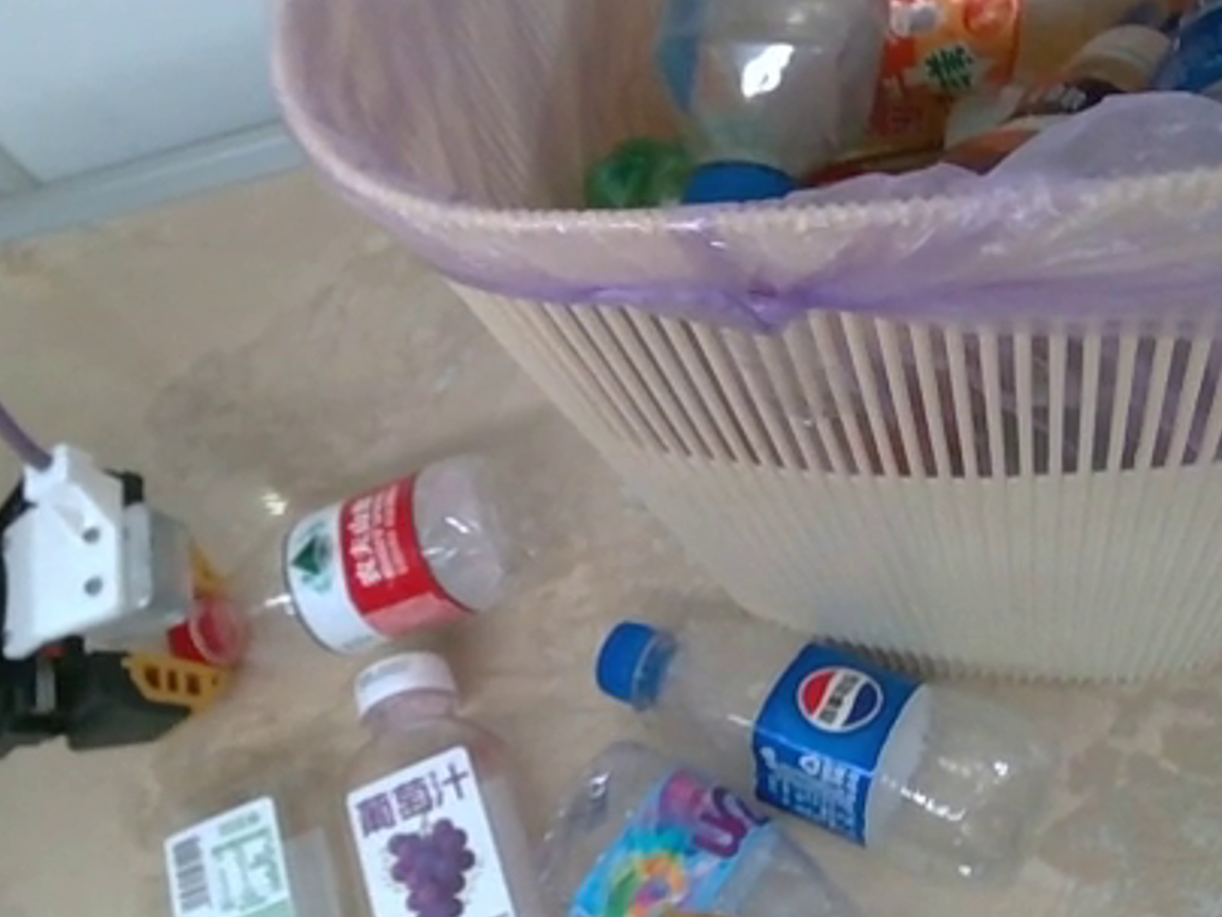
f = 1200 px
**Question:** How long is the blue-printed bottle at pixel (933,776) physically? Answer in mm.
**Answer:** close to 155 mm

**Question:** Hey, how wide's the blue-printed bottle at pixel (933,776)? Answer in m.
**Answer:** Maybe 0.058 m.

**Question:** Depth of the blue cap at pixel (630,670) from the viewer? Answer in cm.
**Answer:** Estimated at 43.8 cm.

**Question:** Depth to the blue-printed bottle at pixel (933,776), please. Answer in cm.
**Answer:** Maybe 36.9 cm.

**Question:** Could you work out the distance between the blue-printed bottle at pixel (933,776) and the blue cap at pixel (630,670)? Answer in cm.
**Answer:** approx 11.4 cm

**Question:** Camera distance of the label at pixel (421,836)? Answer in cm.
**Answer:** Looks like 44.2 cm.

